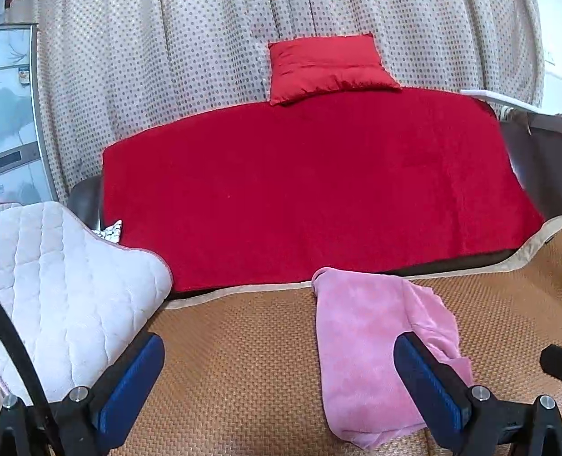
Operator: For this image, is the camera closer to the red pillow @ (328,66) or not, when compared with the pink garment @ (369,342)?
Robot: nope
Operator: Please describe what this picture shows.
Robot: The picture shows a crumpled pink cloth on a brown woven surface between two gripper fingers, with a white quilted item to the left and a red cloth, a red pillow and a patterned curtain behind.
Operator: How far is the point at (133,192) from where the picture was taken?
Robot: about 814 millimetres
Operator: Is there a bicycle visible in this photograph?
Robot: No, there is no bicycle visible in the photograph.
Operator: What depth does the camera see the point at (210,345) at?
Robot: about 491 millimetres
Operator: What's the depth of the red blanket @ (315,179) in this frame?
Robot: about 733 millimetres
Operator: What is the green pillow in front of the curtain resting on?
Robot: The pillow is red rather than green, and it rests on the top edge of a red cloth.
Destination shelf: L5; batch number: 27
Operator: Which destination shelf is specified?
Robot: Shelf L5
